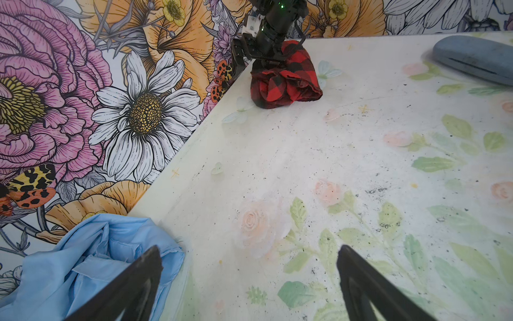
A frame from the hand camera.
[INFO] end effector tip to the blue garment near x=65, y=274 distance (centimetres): 39.8
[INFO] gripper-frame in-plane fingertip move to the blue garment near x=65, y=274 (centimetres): left: 31.0, down: 21.5
